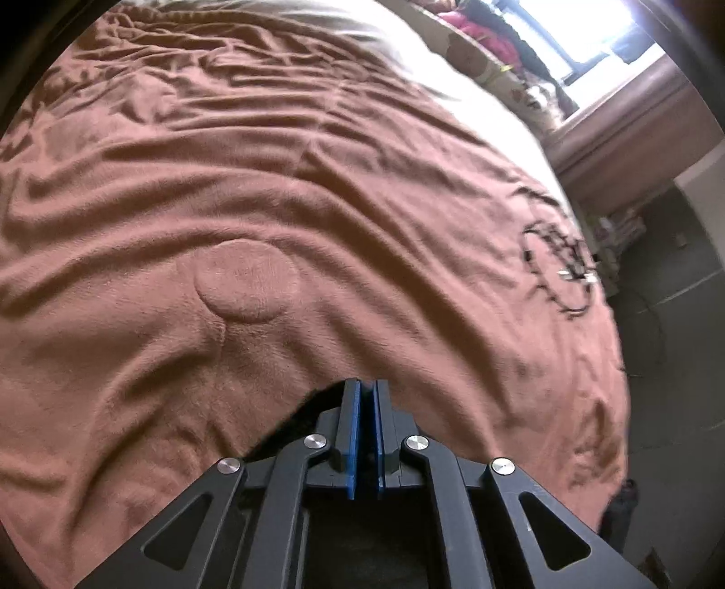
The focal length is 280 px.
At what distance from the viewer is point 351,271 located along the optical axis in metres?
0.164

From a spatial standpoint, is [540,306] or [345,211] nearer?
[345,211]

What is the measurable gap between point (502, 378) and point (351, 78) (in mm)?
400

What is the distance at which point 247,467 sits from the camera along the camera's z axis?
0.064m

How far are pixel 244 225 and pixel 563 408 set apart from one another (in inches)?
13.47

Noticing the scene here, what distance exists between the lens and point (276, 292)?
139mm

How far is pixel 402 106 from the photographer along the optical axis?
29.9 centimetres

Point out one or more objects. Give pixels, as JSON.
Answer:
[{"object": "floor", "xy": [670, 316]}, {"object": "bright window", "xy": [580, 23]}]

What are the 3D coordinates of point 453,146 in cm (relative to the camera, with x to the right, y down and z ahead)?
(12.1, -22.9, 32.1)

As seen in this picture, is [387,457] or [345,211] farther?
[345,211]

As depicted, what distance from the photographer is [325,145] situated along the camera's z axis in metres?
0.200

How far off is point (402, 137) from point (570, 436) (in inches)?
15.65

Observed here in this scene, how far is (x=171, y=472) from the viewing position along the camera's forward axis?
0.305 feet

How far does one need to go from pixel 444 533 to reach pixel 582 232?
141.2 cm

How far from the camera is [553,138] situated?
841 millimetres

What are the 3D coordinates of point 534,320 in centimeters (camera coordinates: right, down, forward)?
(18.0, 0.8, 25.8)

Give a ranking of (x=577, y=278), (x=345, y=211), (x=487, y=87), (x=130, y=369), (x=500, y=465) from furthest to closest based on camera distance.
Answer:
(x=487, y=87), (x=577, y=278), (x=345, y=211), (x=130, y=369), (x=500, y=465)

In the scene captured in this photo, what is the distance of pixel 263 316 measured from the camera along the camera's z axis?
0.435 ft
